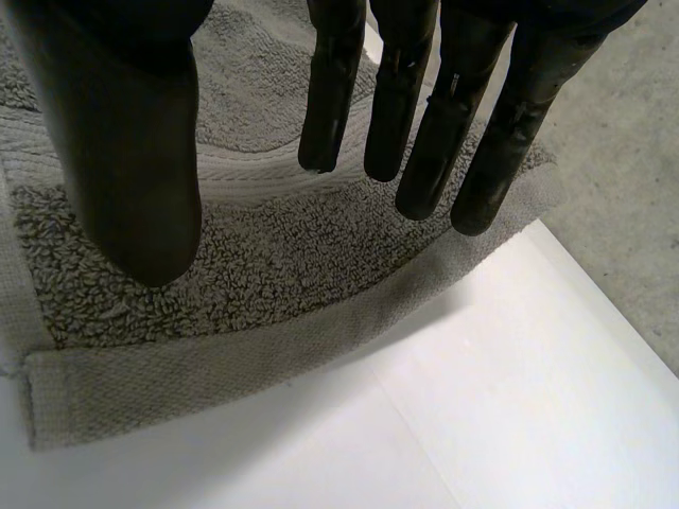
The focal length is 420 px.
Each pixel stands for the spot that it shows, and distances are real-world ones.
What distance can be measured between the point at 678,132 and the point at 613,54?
129 millimetres

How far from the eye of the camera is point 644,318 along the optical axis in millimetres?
554

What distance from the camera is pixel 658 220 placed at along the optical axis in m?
0.535

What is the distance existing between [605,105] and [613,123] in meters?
0.027

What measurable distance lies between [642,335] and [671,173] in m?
0.215

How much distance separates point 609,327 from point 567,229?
15.5cm

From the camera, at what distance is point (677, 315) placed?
0.534 meters

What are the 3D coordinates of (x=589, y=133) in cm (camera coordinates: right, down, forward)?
(34.8, -16.2, 56.8)

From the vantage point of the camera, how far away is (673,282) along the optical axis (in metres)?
0.533

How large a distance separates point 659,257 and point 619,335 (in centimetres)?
12.8

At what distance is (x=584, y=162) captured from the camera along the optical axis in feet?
1.887

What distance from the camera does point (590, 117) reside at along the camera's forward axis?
565 mm

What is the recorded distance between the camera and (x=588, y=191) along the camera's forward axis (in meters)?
0.576

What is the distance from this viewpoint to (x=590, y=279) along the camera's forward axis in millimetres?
575

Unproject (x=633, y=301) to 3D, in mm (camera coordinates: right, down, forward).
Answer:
(403, 69, 559)

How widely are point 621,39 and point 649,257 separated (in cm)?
28.5

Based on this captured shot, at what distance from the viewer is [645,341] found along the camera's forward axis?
0.555m

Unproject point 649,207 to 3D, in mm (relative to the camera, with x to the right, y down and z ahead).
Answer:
(409, -57, 538)
